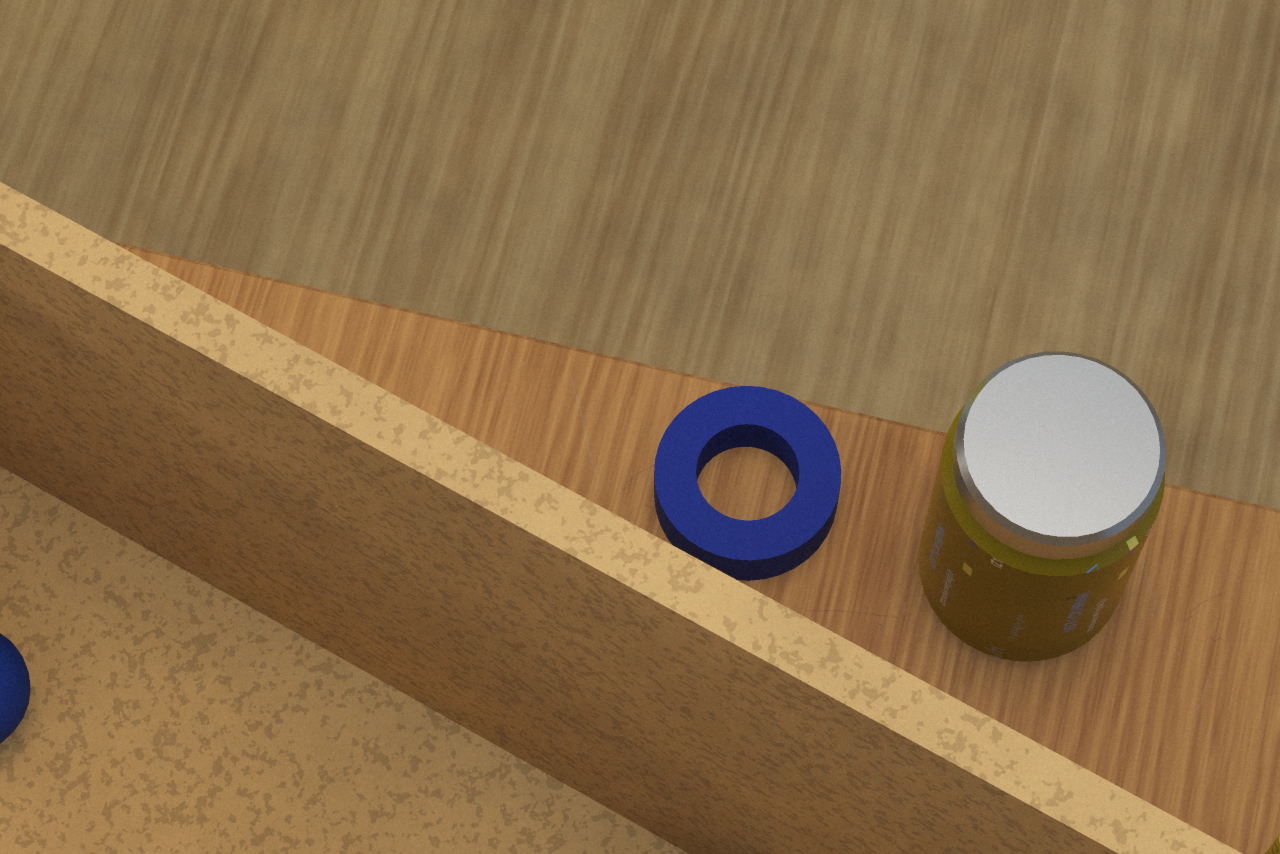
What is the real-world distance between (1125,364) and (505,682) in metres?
0.957

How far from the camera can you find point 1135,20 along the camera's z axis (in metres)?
1.829

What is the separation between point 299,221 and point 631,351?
213 mm

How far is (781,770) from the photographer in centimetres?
77.4

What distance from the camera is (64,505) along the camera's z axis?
94.9cm

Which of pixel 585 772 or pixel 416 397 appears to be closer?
pixel 585 772

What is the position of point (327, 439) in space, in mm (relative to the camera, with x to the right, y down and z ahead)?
(-76, 3, 737)

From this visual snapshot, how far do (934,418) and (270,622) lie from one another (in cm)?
84.8

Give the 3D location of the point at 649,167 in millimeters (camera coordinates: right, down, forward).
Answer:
(6, -154, 1793)

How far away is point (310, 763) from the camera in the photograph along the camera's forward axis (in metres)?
0.917

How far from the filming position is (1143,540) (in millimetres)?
862

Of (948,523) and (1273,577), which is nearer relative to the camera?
(948,523)

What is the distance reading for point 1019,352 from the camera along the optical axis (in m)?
1.747

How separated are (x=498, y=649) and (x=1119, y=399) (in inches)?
7.43

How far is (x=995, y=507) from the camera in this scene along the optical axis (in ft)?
2.752

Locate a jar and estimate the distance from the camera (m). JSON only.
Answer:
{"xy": [1041, 505], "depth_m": 0.839}

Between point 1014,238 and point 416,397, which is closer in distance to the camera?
point 416,397

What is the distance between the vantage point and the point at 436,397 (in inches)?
38.01
